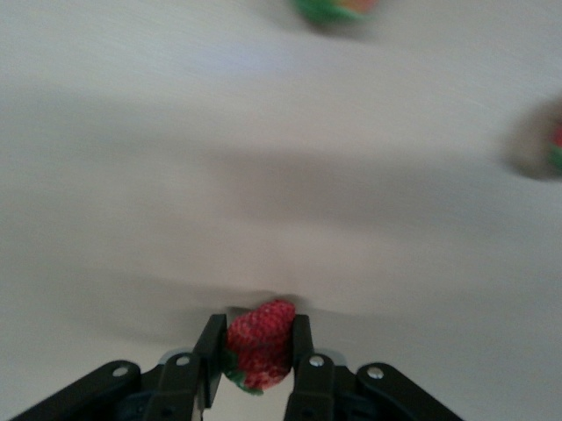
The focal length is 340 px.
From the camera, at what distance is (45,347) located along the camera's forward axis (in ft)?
0.561

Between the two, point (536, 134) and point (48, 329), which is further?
point (48, 329)

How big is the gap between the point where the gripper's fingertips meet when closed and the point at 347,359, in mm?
44

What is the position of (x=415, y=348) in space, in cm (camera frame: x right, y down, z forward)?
(6.4, 6.6, 16.2)

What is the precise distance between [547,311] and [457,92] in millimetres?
109

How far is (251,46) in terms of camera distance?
127mm

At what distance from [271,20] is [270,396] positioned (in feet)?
0.567

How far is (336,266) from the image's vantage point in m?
0.151

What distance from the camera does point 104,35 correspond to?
12.9 cm

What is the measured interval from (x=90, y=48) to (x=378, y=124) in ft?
0.379

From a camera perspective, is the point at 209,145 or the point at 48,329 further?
the point at 48,329

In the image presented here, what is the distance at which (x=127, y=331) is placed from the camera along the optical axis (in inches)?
6.54

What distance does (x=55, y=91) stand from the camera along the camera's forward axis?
13.5 cm

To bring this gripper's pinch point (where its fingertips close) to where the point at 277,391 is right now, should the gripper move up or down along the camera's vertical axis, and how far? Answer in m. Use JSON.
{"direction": "down", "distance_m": 0.032}

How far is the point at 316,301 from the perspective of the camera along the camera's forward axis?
15.7 cm

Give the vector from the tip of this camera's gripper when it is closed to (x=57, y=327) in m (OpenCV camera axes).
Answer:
(-0.101, -0.002, 0.004)

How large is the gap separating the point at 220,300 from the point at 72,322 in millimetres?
76

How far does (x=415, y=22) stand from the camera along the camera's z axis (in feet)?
0.403

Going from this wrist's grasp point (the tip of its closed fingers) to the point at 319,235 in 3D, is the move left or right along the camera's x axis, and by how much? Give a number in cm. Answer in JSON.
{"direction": "right", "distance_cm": 2.6}

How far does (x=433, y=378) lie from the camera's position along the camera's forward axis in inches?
6.54

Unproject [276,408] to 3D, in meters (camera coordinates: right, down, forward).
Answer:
(-0.004, 0.102, 0.176)

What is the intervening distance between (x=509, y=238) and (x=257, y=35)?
13.3 centimetres

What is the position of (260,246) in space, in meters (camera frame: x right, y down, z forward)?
(-0.010, 0.015, 0.150)

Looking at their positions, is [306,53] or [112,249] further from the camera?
[112,249]

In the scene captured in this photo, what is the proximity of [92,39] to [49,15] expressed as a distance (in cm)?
1.7
